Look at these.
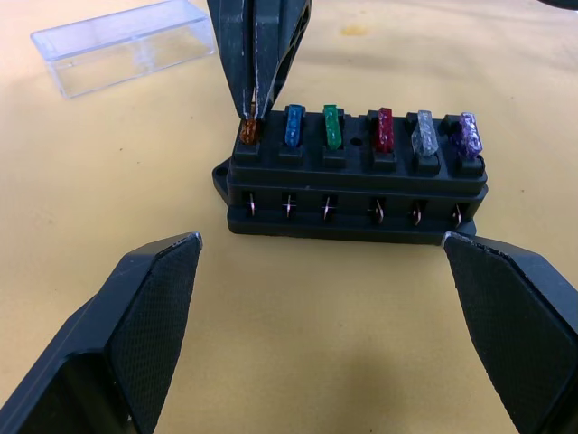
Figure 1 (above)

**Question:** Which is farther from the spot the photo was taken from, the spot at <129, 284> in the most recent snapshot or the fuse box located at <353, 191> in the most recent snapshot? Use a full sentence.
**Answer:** Of the pair the spot at <129, 284> in the most recent snapshot and the fuse box located at <353, 191> in the most recent snapshot, the one farther out is the fuse box located at <353, 191> in the most recent snapshot.

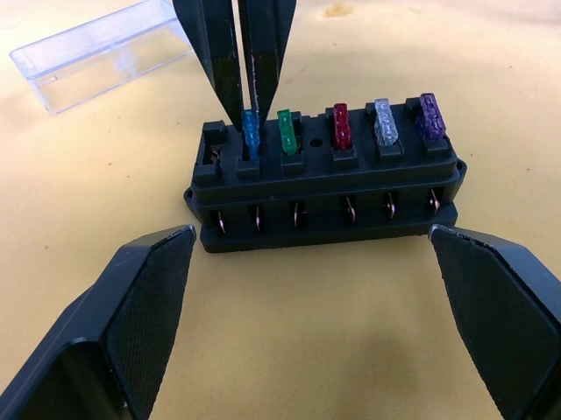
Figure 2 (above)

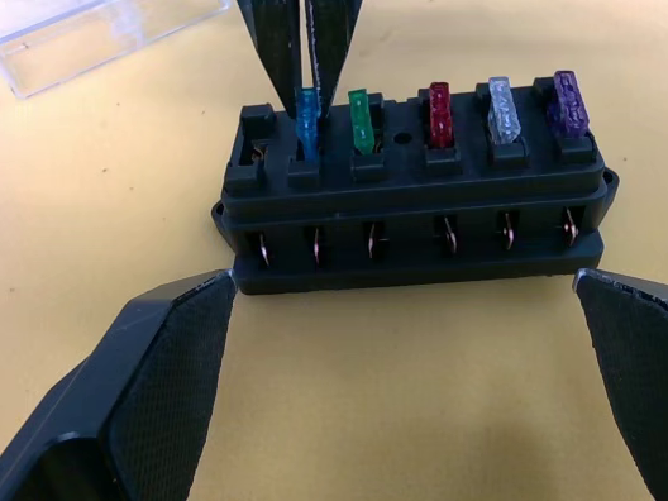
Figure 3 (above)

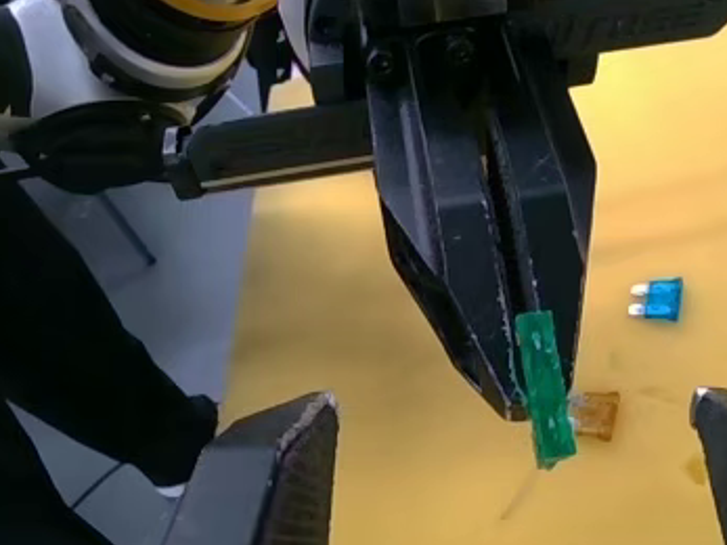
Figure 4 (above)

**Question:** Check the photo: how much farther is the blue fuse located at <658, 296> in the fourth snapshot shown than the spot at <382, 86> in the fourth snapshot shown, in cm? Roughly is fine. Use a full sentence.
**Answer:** The additional distance from the camera to the blue fuse located at <658, 296> in the fourth snapshot shown, beyond the spot at <382, 86> in the fourth snapshot shown, is 15 cm.

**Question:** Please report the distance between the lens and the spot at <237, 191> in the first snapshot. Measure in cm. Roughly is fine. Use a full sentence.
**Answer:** The distance between the lens and the spot at <237, 191> in the first snapshot is 13 cm.

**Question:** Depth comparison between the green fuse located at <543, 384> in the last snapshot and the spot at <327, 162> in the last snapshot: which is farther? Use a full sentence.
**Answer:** Of the pair the green fuse located at <543, 384> in the last snapshot and the spot at <327, 162> in the last snapshot, the one farther out is the spot at <327, 162> in the last snapshot.

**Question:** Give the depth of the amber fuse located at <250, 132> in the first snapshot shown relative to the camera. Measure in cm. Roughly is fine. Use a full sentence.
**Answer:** The depth of the amber fuse located at <250, 132> in the first snapshot shown is 13 cm.

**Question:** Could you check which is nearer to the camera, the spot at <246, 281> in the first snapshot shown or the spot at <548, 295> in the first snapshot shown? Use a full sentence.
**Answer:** Of the spot at <246, 281> in the first snapshot shown and the spot at <548, 295> in the first snapshot shown, the shallower in depth is the spot at <548, 295> in the first snapshot shown.

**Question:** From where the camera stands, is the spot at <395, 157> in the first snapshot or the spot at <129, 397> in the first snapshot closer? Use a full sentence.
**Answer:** Out of the spot at <395, 157> in the first snapshot and the spot at <129, 397> in the first snapshot, closest to the camera is the spot at <129, 397> in the first snapshot.

